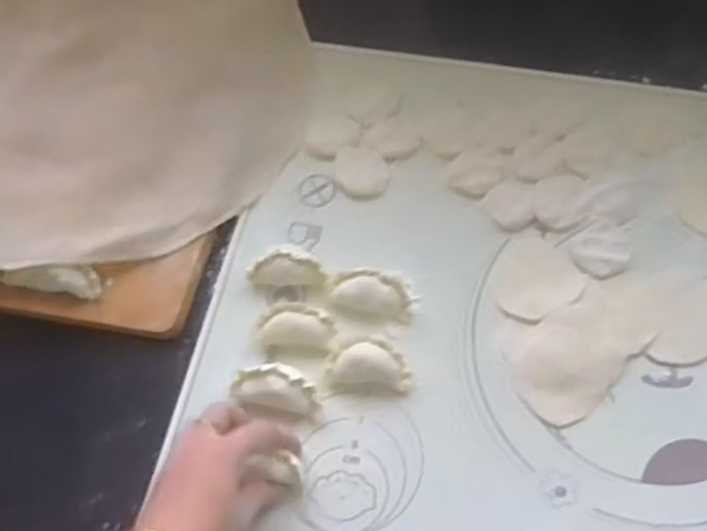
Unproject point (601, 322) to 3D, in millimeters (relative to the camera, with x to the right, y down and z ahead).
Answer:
(180, 41, 512)

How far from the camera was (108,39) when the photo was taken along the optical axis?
64.9 cm

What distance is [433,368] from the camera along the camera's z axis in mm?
528

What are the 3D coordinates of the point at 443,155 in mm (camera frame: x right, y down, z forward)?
(74, -89, 596)

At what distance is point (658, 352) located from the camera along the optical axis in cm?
50.3

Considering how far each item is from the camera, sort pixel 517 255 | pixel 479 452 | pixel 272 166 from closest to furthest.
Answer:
pixel 479 452 → pixel 517 255 → pixel 272 166

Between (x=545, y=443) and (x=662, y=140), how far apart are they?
10.74 inches

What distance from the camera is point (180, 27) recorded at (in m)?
0.66

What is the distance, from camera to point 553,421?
495 mm

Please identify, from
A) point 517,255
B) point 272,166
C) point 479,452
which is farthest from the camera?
point 272,166

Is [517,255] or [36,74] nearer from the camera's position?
[517,255]

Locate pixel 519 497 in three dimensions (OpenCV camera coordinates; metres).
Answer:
(0.112, 0.156, 0.481)

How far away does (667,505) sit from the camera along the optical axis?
1.519 ft

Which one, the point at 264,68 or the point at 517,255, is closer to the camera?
the point at 517,255

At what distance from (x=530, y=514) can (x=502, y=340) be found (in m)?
0.12

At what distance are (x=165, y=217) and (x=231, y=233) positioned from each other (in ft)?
0.17

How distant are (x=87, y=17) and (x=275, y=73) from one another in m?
0.16

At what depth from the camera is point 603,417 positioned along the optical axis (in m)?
0.49

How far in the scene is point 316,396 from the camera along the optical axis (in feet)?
1.73

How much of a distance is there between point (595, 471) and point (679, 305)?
0.14m

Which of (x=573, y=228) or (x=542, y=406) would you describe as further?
(x=573, y=228)

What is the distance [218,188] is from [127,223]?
0.07 m

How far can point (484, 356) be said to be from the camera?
1.720 ft
